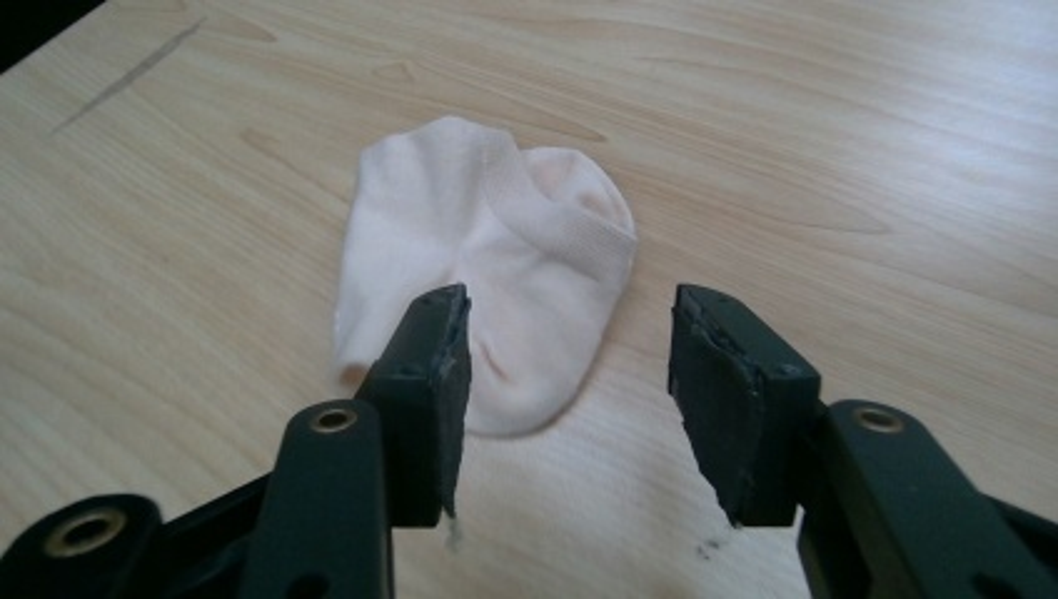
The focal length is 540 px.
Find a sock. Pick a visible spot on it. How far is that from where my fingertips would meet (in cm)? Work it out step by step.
Where the fingertips would meet: pixel (570, 330), depth ≈ 11.2 cm
Sock: pixel (490, 218), depth ≈ 16.7 cm
Forward = object depth - fingertip depth = 16.7 - 11.2 = 5.5 cm
Right of the fingertips ≈ -2.0 cm
Down from the fingertips ≈ -3.1 cm
Total distance = sqrt(forward^2 + right^2 + down^2) = sqrt(5.5^2 + (-2.0)^2 + (-3.1)^2) = 6.6 cm
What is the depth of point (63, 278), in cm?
20.4
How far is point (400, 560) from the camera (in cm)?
13.9
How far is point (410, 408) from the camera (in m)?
0.073
